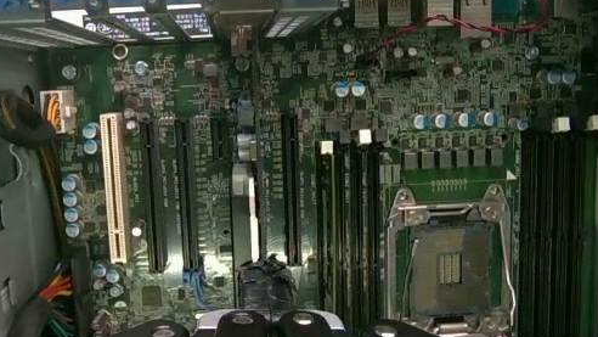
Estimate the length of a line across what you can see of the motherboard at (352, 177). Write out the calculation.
True size ≈ 31.5 cm
Opposite edges: (61, 168), (588, 186)
Apparent size = √((588 - 61)² + (186 - 168)²) = 527 px
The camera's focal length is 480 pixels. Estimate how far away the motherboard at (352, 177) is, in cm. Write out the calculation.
Depth = focal length × true size / apparent size = 480 × 31.5 / 527 = 28.7 cm
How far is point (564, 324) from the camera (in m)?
0.295
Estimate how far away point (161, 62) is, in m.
0.276
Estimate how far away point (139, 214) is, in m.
0.283
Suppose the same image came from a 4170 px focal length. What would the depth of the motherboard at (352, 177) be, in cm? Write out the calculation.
Depth = focal length × true size / apparent size = 4170 × 31.5 / 527 = 249.3 cm
